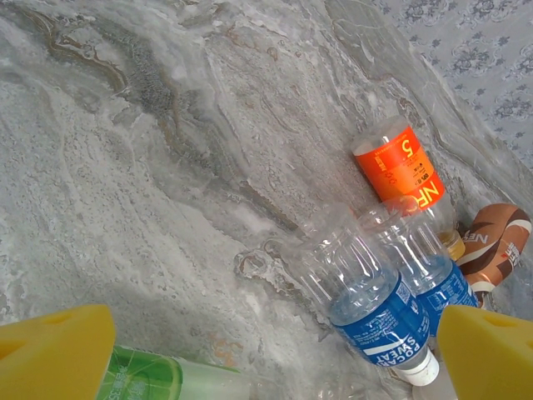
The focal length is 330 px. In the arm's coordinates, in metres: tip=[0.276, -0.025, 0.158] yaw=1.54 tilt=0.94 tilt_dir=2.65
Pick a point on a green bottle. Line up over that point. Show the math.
Green bottle: at (157, 375)
Where the gripper would land: (158, 323)
Gap right in the picture ≈ -0.009 m
Gap up in the picture ≈ -0.024 m
Picture right, in the arm's axes = (cos(yaw), sin(yaw)) = (cos(1.54), sin(1.54)) = (0.031, 1.000)
Picture up, in the arm's axes = (-sin(yaw), cos(yaw)) = (-1.000, 0.031)
Move = gap right · picture right + gap up · picture up = -0.009 · (0.031, 1.000) + (-0.024) · (-1.000, 0.031) = (0.024, -0.010) m
Target = tip + move = (0.276, -0.025) + (0.024, -0.010) = (0.300, -0.035) m
Distance to move = √(0.024² + (-0.010)²) = 0.026 m
Already lined up (within 0.02 m)? 0.026 ≥ 0.02, so no
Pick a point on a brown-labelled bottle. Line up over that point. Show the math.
Brown-labelled bottle: at (495, 245)
Where the gripper would land: (158, 323)
Gap right in the picture ≈ 0.336 m
Gap up in the picture ≈ 0.078 m
Picture right, in the arm's axes = (cos(yaw), sin(yaw)) = (cos(1.54), sin(1.54)) = (0.031, 1.000)
Picture up, in the arm's axes = (-sin(yaw), cos(yaw)) = (-1.000, 0.031)
Move = gap right · picture right + gap up · picture up = 0.336 · (0.031, 1.000) + 0.078 · (-1.000, 0.031) = (-0.068, 0.338) m
Target = tip + move = (0.276, -0.025) + (-0.068, 0.338) = (0.208, 0.313) m
Distance to move = √((-0.068)² + 0.338²) = 0.345 m
Already lined up (within 0.02 m)? 0.345 ≥ 0.02, so no
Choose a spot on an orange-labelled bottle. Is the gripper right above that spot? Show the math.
Orange-labelled bottle: at (403, 172)
Where the gripper would land: (158, 323)
Gap right in the picture ≈ 0.196 m
Gap up in the picture ≈ 0.132 m
Picture right, in the arm's axes = (cos(yaw), sin(yaw)) = (cos(1.54), sin(1.54)) = (0.031, 1.000)
Picture up, in the arm's axes = (-sin(yaw), cos(yaw)) = (-1.000, 0.031)
Move = gap right · picture right + gap up · picture up = 0.196 · (0.031, 1.000) + 0.132 · (-1.000, 0.031) = (-0.126, 0.200) m
Target = tip + move = (0.276, -0.025) + (-0.126, 0.200) = (0.150, 0.175) m
Distance to move = √((-0.126)² + 0.200²) = 0.236 m
Lined up (within 0.02 m)? 0.236 ≥ 0.02, so no
